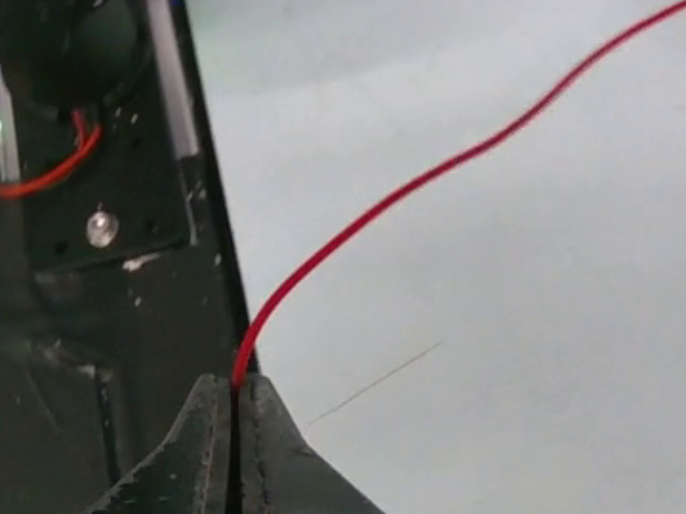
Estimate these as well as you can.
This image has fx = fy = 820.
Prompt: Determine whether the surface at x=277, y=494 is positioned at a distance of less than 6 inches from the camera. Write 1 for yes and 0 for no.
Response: 1

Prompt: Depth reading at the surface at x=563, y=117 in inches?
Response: 14.4 inches.

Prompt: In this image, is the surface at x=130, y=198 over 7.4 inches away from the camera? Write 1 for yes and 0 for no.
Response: 1

